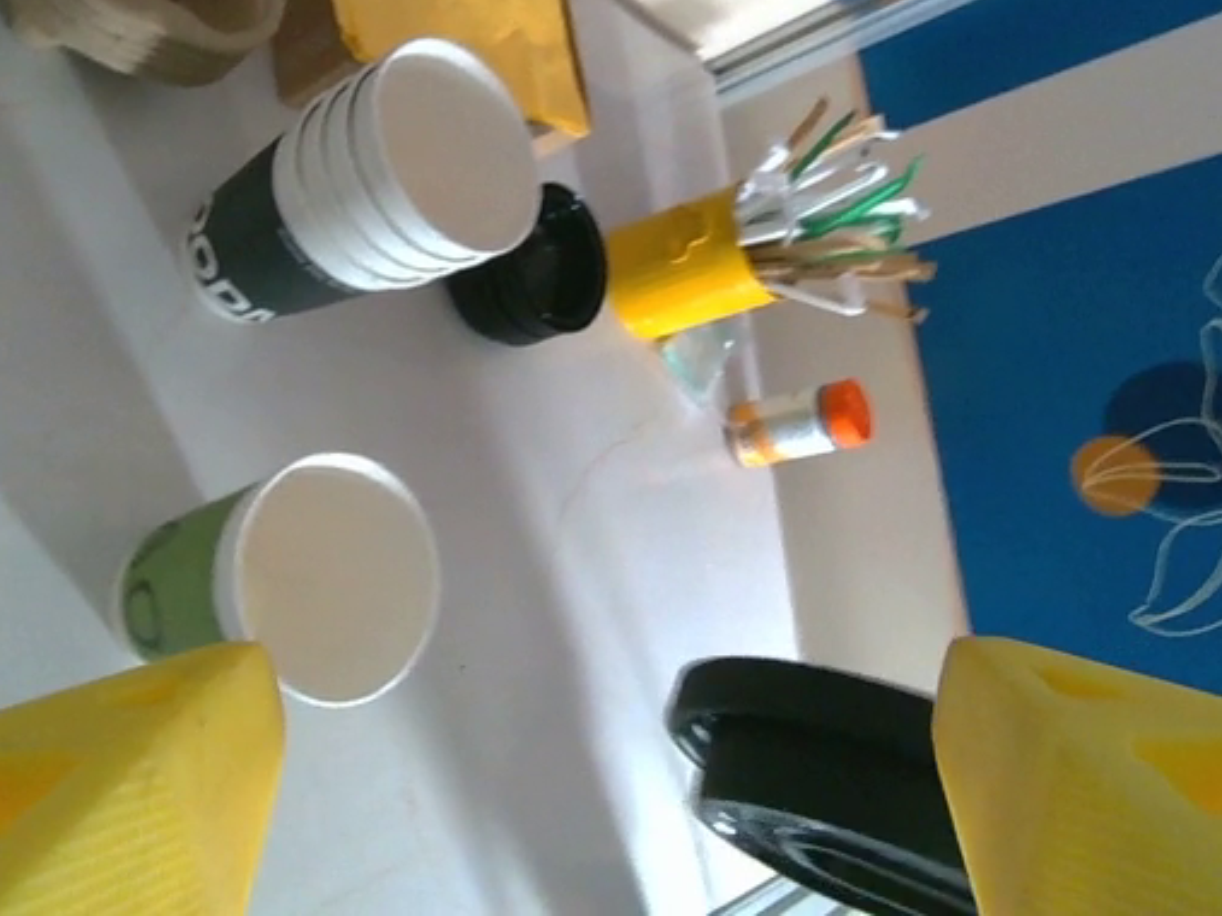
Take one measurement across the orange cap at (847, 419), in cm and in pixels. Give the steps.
Physical span ≈ 5.2 cm
Endpoints: (838, 381), (854, 447)
Apparent span = √((854 − 838)² + (447 − 381)²) = 68 px
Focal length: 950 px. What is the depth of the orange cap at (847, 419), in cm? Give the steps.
Distance from the camera = focal length × physical span ÷ apparent span = 950 × 5.2 ÷ 68 = 72.6 cm
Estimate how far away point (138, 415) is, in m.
0.401
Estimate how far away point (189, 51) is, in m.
0.384
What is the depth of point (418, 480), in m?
0.515
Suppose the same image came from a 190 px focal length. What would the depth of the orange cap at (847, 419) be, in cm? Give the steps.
Distance from the camera = focal length × physical span ÷ apparent span = 190 × 5.2 ÷ 68 = 14.5 cm
